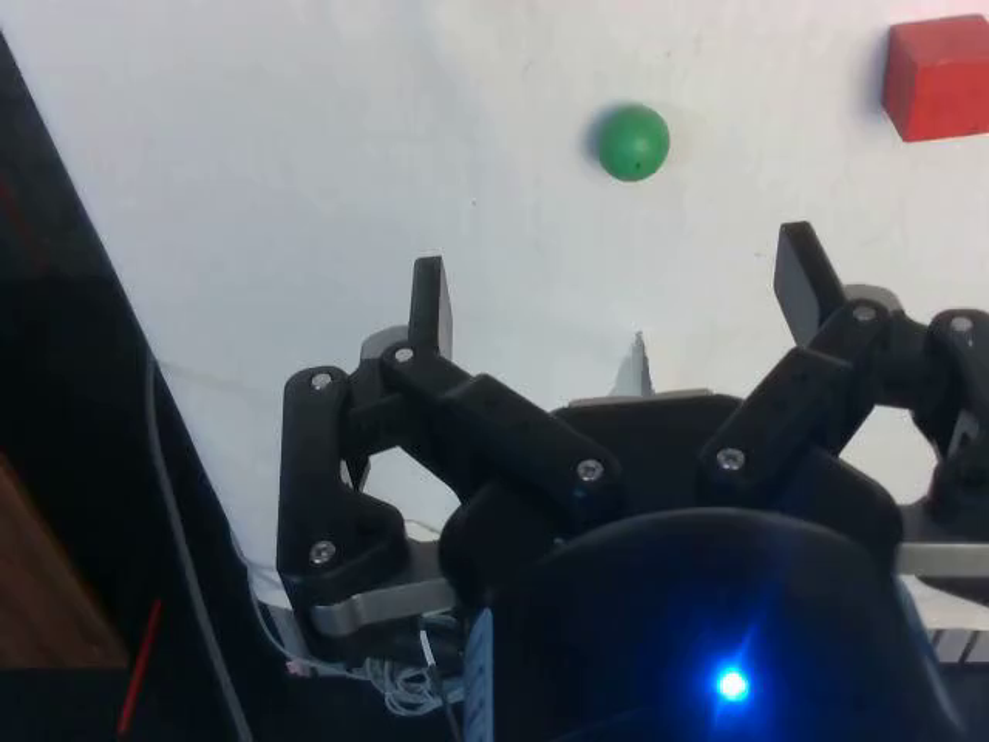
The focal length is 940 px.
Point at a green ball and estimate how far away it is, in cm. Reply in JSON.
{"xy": [632, 142], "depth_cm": 55.1}
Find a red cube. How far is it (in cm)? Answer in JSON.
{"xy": [940, 81], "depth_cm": 50.9}
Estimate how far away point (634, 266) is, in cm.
65.8
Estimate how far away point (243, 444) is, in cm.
80.2
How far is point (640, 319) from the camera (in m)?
0.691
